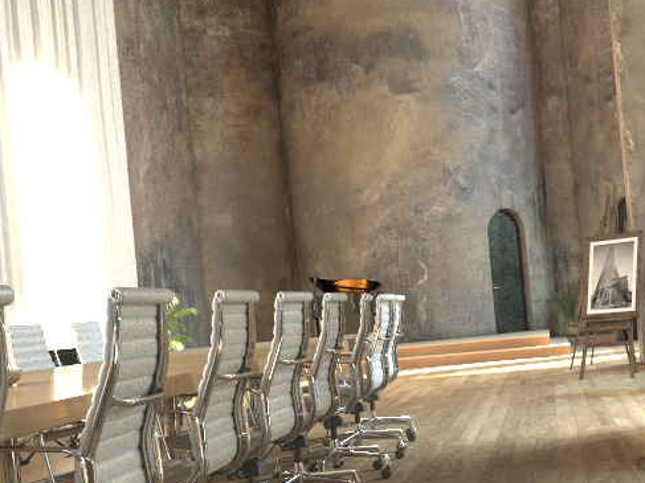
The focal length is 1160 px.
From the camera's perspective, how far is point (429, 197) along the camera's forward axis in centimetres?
2093

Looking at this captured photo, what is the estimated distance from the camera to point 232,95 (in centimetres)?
2246

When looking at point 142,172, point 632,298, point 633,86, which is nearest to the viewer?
point 632,298

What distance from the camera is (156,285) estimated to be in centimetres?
1925

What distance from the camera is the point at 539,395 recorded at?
35.7 feet

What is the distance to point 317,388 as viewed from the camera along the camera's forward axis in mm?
5340

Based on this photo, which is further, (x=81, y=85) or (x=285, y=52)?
(x=285, y=52)

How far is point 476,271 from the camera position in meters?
20.9

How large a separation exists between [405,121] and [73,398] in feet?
60.2

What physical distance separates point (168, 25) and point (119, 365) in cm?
1930

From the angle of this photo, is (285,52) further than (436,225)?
Yes

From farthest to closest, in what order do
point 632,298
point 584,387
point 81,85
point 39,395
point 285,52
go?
point 285,52
point 81,85
point 632,298
point 584,387
point 39,395

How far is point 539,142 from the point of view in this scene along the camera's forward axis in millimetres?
22333

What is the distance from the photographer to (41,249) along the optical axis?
571 inches

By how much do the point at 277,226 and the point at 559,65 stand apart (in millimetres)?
6269

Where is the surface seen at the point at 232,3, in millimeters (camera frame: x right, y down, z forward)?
(-1707, -4531, 22677)

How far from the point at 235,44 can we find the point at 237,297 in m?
19.3

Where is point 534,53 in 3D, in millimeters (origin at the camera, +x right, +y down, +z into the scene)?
(4097, -3615, 22615)

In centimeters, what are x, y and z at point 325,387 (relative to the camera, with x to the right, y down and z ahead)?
(1, 72, 567)

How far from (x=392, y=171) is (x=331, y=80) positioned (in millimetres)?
2098

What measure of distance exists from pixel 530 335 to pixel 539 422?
1036cm

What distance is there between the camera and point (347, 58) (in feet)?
70.3

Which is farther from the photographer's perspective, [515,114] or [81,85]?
[515,114]
